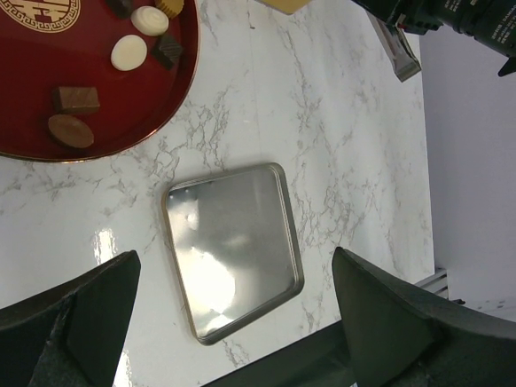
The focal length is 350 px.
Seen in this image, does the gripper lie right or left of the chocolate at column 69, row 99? right
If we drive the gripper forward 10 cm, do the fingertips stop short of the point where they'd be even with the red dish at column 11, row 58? yep
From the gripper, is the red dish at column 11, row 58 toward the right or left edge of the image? left
